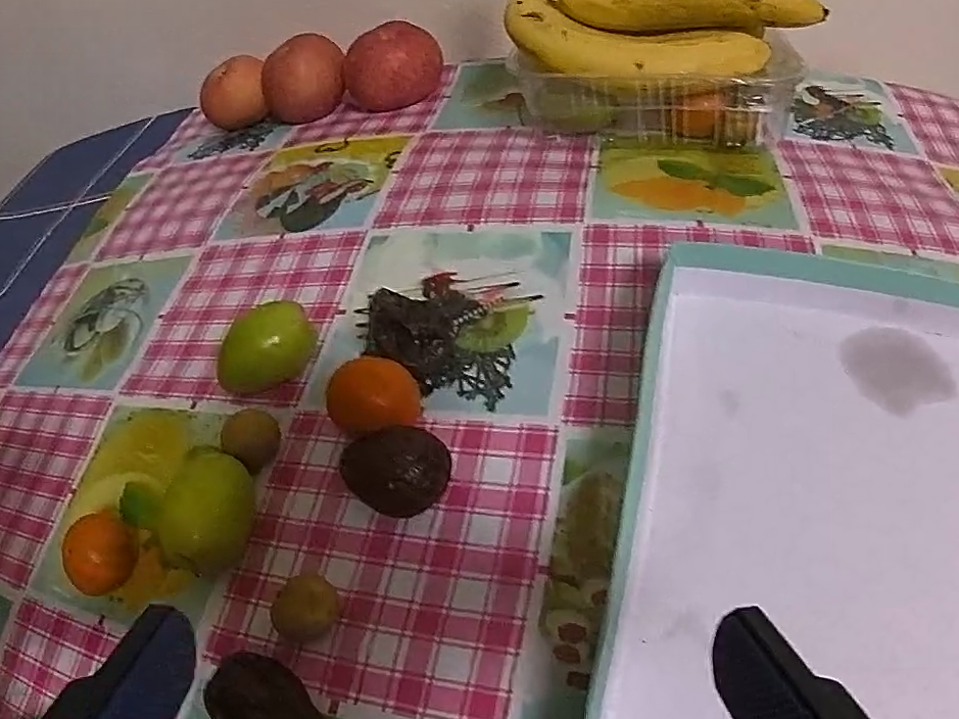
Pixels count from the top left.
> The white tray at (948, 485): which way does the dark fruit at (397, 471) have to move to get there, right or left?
right
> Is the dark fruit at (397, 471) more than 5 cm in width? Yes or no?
no
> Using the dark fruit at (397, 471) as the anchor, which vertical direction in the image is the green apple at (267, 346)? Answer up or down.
up
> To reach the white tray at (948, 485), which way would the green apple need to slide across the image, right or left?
right
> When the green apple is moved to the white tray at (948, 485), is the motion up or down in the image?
down
